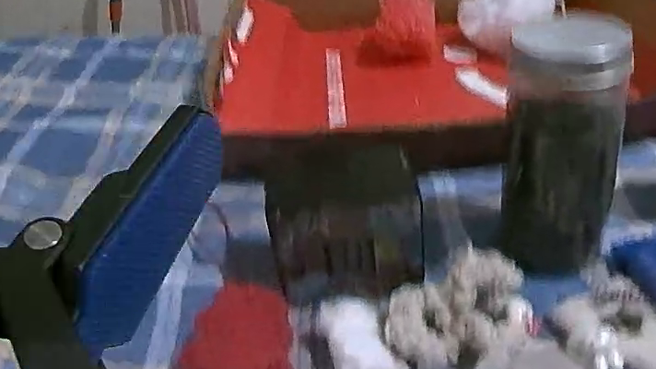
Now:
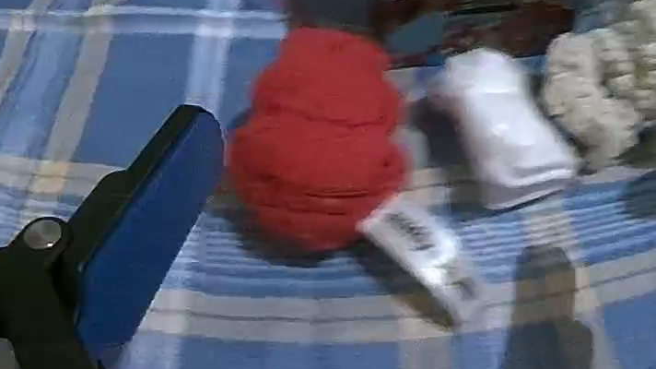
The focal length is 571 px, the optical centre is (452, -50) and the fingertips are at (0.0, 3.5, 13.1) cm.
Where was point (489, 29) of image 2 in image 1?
[357, 281]
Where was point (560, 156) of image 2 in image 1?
out of view
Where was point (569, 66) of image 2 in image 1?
[402, 311]
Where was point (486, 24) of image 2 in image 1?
[354, 279]
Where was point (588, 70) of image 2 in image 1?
[416, 314]
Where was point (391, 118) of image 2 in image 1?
[284, 342]
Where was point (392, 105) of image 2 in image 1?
[285, 334]
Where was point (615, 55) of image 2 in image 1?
[435, 304]
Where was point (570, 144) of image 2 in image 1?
[403, 362]
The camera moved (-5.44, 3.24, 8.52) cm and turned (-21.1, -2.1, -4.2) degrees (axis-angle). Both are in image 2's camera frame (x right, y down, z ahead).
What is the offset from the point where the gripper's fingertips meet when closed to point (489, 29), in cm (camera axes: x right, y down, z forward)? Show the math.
Match in image 1: (357, 281)
Lens distortion: too large to triangulate
Estimated depth ≈ 18.7 cm
Right of the camera = (x − centre x) × depth ÷ focal length = (489 − 452) × 18.7 ÷ 571 = 1.2 cm
Down from the camera = (y − centre y) × depth ÷ focal length = (29 − (-50)) × 18.7 ÷ 571 = 2.6 cm
From the fingertips = (right, down, depth) − fingertips = (1.2, 2.6, 18.7) − (0.0, 3.5, 13.1) = (1.2, -0.9, 5.6) cm
Between the fingers? no
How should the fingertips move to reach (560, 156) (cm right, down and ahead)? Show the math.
Match in image 1: out of view, so can't triangulate
Estimated depth ≈ 14.3 cm
Right of the camera ≈ 2.9 cm
Down from the camera ≈ 5.5 cm
From the fingertips = (right, down, depth) − fingertips = (2.9, 5.5, 14.3) − (0.0, 3.5, 13.1) = (2.9, 2.0, 1.2) cm
Between the fingers? no
